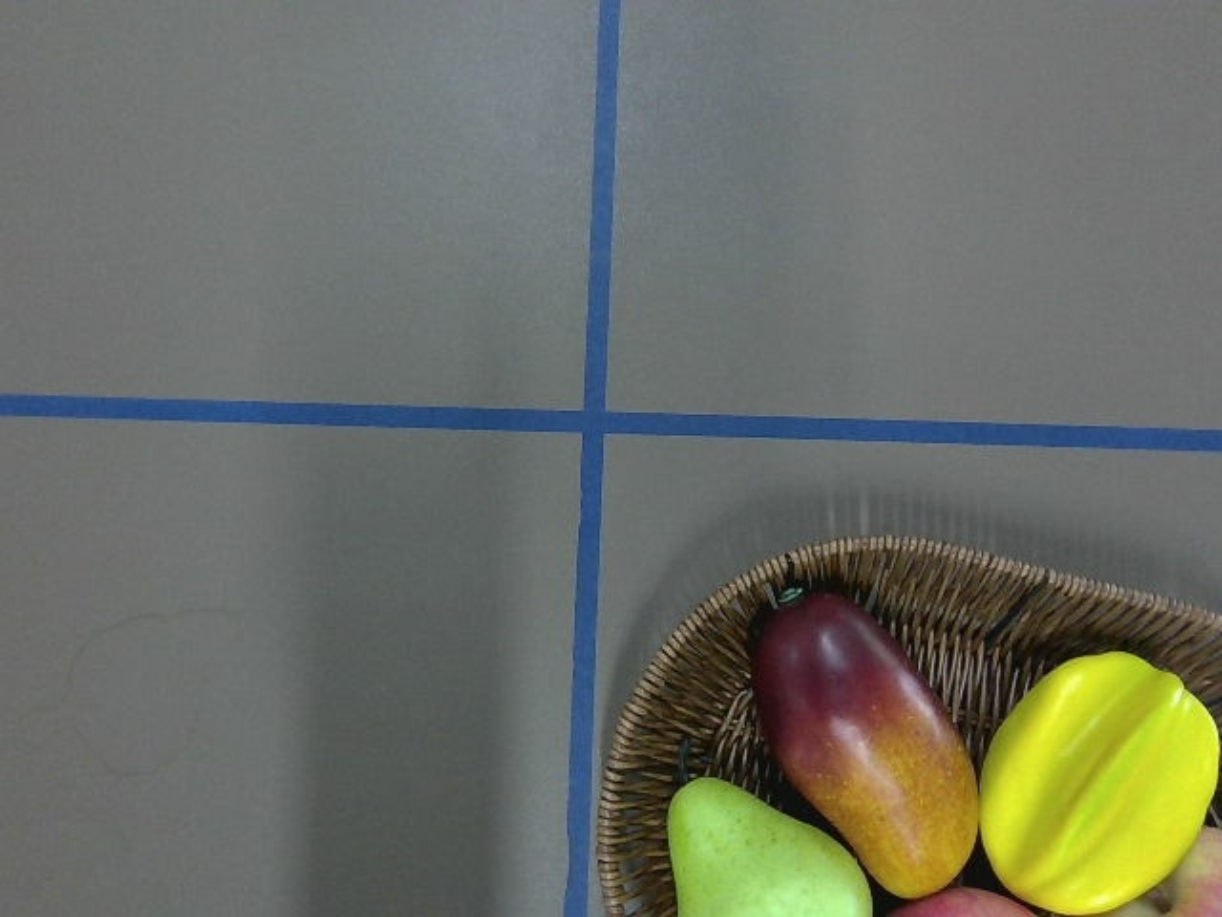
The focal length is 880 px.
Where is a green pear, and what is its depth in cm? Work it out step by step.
Position in the image: (745, 858)
Edge pixels: (669, 847), (842, 847)
Size in the image = 842 − 669 = 173 px
Physical size ≈ 6.6 cm
Depth = focal length × physical size / size in the image = 880 × 6.6 / 173 = 33.6 cm
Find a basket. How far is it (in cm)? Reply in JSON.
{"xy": [982, 621], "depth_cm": 37.5}
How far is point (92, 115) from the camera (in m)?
0.419
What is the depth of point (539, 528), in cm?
39.8
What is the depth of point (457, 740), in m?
0.389
